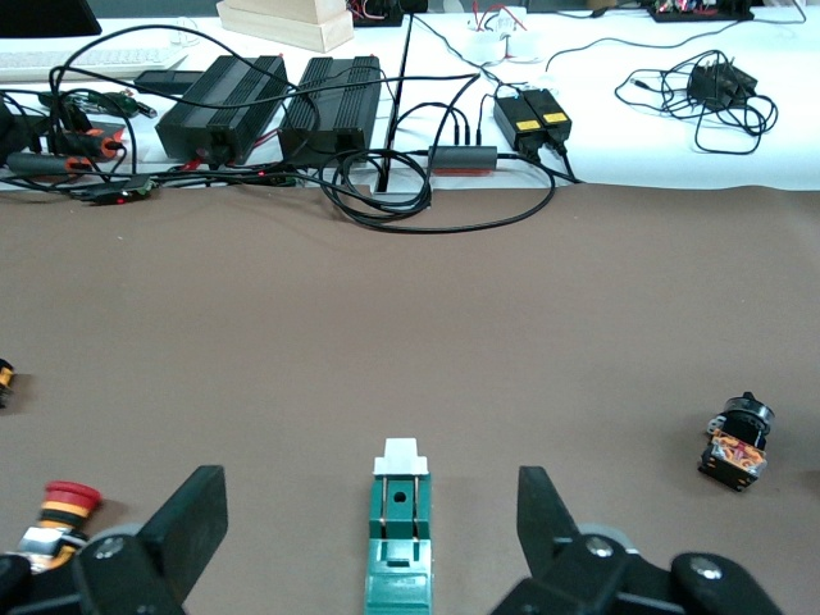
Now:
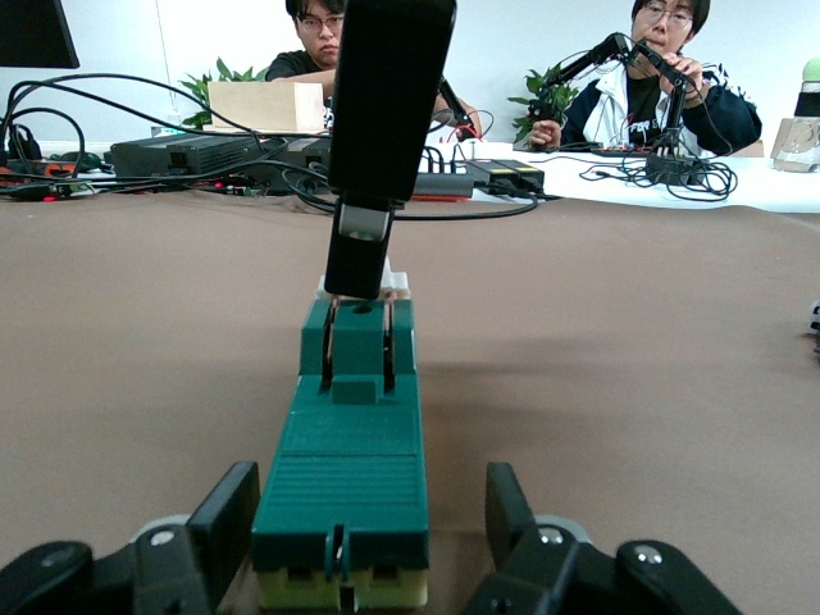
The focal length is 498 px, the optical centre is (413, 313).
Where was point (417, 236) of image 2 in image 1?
[441, 267]
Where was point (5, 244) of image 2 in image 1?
[123, 295]
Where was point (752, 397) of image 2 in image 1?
[639, 507]
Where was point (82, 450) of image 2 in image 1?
[260, 553]
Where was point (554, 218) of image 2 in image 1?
[565, 221]
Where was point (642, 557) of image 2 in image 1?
on the gripper
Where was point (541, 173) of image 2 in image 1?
[568, 122]
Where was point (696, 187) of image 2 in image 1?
[731, 121]
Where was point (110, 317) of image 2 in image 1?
[233, 410]
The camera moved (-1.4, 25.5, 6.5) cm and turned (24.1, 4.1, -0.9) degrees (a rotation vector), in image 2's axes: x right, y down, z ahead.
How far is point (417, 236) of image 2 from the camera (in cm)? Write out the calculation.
Same point in image 1: (441, 267)
Lens distortion: small
Without the rotation = (441, 267) rotated by (-24.1, -4.1, 0.9) degrees = (404, 483)
Shift in y = 483 - 236 = 247 px
Pixels from centre = 483 - 313 = 170 px
Depth = (focal length * move down - pixels from centre * move ahead) / shift = (498 * 25.5 - 170 * 6.5) / 247 = (12699 - 1105) / 247 = 11594 / 247 = 46.9 cm
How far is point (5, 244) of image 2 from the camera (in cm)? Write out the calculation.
Same point in image 1: (123, 295)
Lens distortion: small
Without the rotation = (123, 295) rotated by (-24.1, -4.1, 0.9) degrees = (46, 513)
Shift in y = 513 - 244 = 269 px
Pixels from centre = 513 - 313 = 200 px
Depth = (focal length * move down - pixels from centre * move ahead) / shift = (498 * 25.5 - 200 * 6.5) / 269 = (12699 - 1300) / 269 = 11399 / 269 = 42.4 cm
